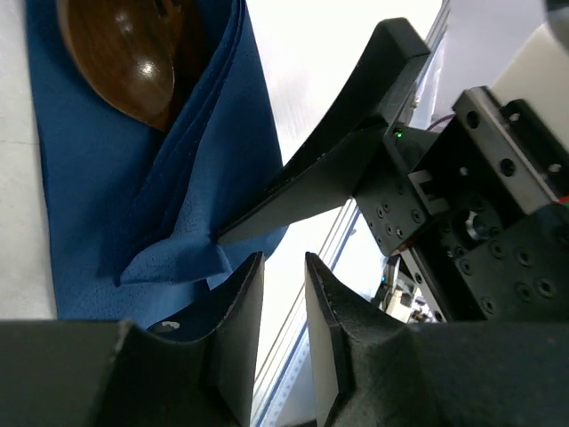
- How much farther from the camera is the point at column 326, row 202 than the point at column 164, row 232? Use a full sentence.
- Along the depth axis, the point at column 326, row 202 lies beyond the point at column 164, row 232 by 2.6 cm.
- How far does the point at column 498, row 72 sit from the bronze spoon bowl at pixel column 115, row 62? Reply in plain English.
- Straight-line distance, the bronze spoon bowl at pixel column 115, row 62 to the point at column 498, row 72: 72.8 cm.
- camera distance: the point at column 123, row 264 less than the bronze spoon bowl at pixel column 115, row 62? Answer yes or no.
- No
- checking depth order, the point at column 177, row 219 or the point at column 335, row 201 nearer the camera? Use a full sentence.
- The nearer to the camera, of the point at column 177, row 219 and the point at column 335, row 201, is the point at column 177, row 219.
